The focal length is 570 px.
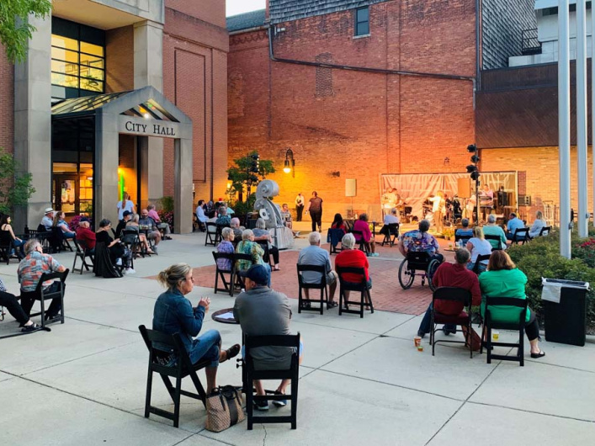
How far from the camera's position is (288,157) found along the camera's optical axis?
32123 mm

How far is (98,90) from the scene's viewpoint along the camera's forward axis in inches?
1045

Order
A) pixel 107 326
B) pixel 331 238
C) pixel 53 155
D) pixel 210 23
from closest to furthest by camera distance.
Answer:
1. pixel 107 326
2. pixel 331 238
3. pixel 53 155
4. pixel 210 23

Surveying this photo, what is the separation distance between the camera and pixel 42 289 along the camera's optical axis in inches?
327

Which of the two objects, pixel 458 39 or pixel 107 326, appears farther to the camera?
pixel 458 39

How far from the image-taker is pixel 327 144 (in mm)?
30850

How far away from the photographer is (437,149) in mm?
27135

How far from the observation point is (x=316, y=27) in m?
31.0

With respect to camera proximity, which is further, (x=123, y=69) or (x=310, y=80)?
(x=310, y=80)

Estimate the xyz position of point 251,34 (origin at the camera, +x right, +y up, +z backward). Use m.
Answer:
(-2.74, 11.15, -33.58)

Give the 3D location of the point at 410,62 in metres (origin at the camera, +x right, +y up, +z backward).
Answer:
(5.52, 7.85, -27.79)

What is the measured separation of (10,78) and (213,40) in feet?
38.8

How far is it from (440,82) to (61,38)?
1722 cm

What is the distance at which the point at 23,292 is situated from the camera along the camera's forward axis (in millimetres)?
8321

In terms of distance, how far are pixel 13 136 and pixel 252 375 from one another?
19183mm

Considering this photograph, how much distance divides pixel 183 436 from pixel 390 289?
26.0 ft

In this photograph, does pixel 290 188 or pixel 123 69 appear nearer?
pixel 123 69

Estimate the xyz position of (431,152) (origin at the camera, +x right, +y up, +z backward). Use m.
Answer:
(6.44, 3.38, -27.29)

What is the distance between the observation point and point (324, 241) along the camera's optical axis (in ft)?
73.8

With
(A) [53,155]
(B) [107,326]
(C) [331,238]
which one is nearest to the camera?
(B) [107,326]

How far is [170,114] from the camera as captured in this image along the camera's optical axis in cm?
2301

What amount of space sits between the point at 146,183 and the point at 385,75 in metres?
13.0

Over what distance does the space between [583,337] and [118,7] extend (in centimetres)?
2267
